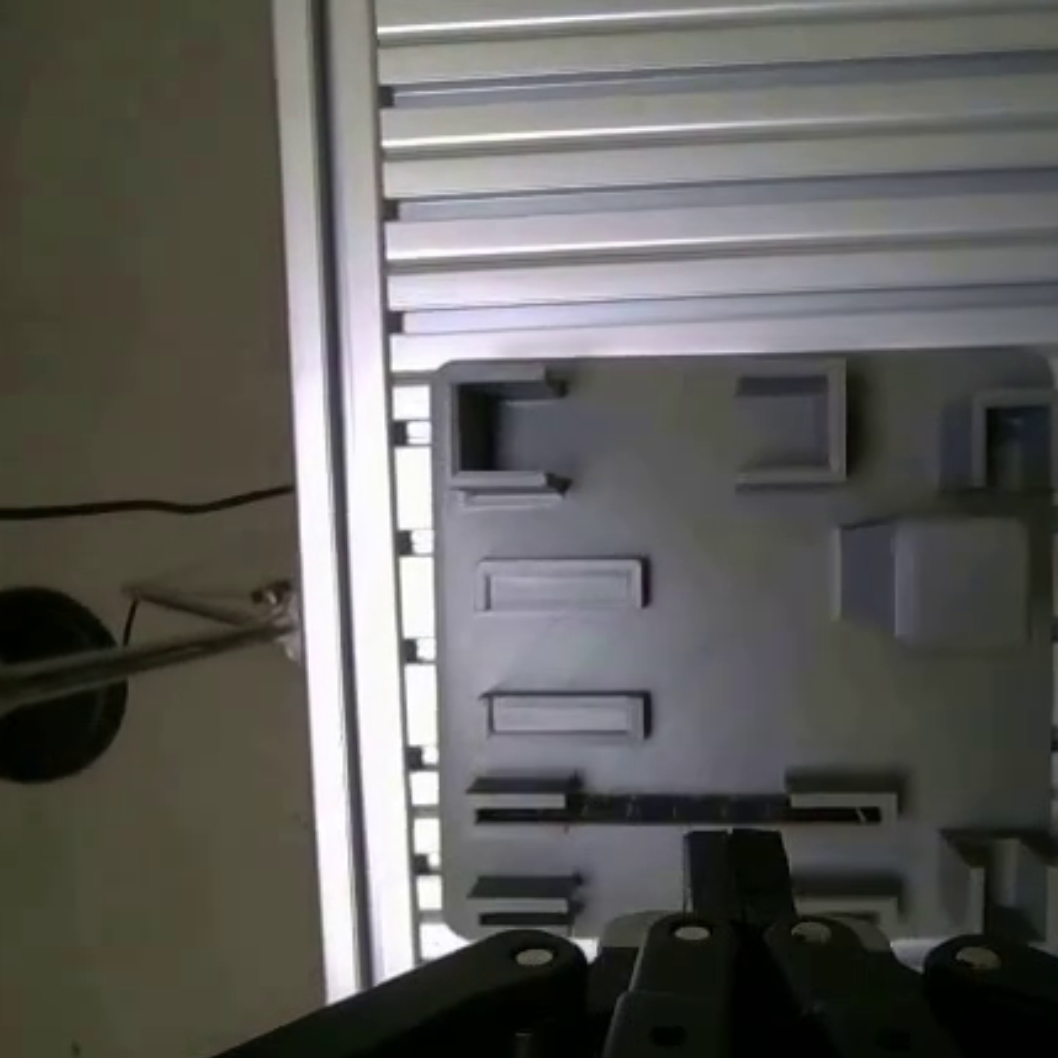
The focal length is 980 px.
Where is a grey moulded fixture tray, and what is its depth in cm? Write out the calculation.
Location: (733, 605)
Opposite edges: (436, 642), (1048, 644)
Size in the image = √((1048 − 436)² + (644 − 642)²) = 612 px
Actual size ≈ 21.6 cm
Distance = focal length × actual size / size in the image = 980 × 21.6 / 612 = 34.6 cm
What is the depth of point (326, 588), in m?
0.356
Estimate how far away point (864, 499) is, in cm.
33.9
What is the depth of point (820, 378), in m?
0.307
